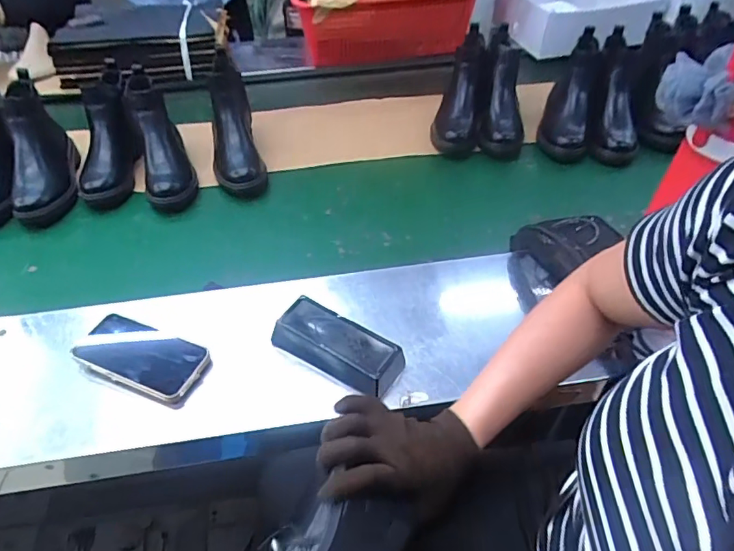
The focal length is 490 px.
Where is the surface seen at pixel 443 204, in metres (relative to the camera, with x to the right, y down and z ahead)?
(0.139, -0.128, 0.908)

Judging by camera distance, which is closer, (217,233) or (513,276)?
(513,276)

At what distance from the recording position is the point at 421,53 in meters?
1.318

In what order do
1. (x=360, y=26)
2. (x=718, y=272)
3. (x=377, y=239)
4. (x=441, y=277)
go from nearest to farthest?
(x=718, y=272) → (x=441, y=277) → (x=377, y=239) → (x=360, y=26)

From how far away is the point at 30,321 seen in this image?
25.61 inches

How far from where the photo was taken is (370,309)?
665mm

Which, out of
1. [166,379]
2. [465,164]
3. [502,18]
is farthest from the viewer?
[502,18]

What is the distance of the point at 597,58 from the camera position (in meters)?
1.019

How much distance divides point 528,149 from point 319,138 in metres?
0.473

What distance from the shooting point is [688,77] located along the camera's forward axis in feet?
1.823

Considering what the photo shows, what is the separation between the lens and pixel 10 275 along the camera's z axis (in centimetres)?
73.6

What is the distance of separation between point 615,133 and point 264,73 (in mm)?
774

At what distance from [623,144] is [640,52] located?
22.3 centimetres

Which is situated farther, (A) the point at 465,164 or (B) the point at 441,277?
(A) the point at 465,164

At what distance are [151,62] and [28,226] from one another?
49.1 centimetres

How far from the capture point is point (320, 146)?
3.950ft

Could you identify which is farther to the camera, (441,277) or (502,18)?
(502,18)

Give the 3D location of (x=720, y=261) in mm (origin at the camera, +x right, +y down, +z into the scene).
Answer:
(192, -7, 278)

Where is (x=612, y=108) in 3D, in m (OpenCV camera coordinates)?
(0.476, -0.322, 0.997)

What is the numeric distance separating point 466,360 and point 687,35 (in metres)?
0.950

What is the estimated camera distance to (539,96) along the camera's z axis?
116.0 centimetres

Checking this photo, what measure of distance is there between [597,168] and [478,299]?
470mm

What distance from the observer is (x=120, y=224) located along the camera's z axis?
0.833 meters
